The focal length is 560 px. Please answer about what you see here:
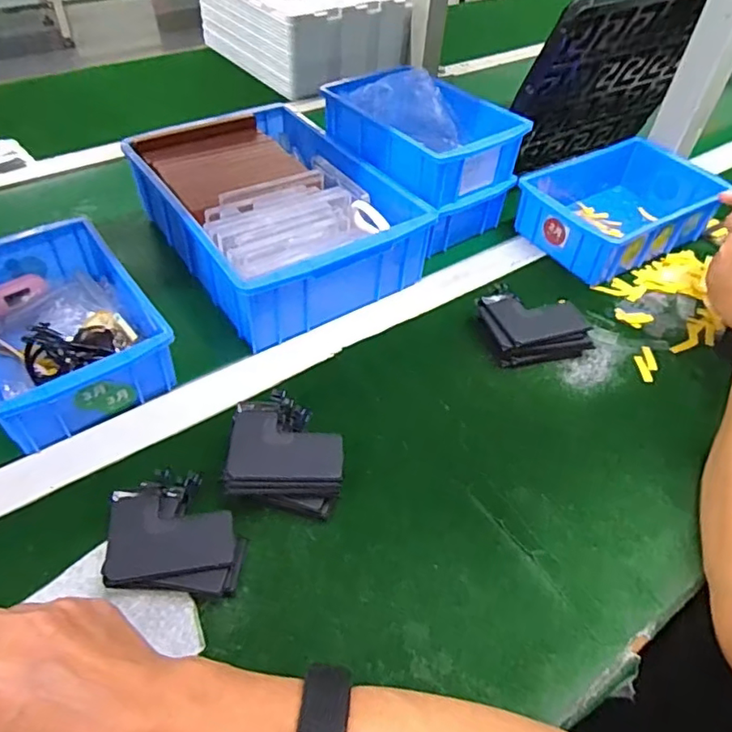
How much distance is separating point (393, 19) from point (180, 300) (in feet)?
1.94

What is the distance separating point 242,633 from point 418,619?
0.11m

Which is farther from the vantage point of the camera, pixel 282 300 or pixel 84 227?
pixel 84 227

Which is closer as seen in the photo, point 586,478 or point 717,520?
point 717,520

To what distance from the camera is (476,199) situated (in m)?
0.58

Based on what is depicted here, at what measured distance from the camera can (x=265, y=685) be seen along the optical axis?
0.27 meters

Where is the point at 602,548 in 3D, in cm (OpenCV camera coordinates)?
(15.8, 12.2, 38.4)

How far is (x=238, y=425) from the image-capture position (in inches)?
15.56

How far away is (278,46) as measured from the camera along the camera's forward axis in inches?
32.31

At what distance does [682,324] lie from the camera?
54.2 cm

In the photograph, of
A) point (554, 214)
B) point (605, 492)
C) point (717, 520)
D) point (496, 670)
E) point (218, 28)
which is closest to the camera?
point (496, 670)

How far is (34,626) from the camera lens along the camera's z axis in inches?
10.05

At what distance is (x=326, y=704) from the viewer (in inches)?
10.26

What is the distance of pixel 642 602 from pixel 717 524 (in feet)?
0.23

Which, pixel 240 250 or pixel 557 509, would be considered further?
pixel 240 250

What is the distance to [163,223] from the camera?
58.8 centimetres

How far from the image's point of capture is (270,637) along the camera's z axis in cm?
33.7

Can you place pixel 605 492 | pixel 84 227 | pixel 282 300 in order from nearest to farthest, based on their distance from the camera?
pixel 605 492 < pixel 282 300 < pixel 84 227

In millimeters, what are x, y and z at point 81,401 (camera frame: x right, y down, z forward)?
(-209, 25, 404)

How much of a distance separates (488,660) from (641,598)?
10.8cm

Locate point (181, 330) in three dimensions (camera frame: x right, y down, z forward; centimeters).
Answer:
(-20.4, -3.9, 61.0)

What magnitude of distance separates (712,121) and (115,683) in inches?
53.54

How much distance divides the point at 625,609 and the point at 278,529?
0.23 meters
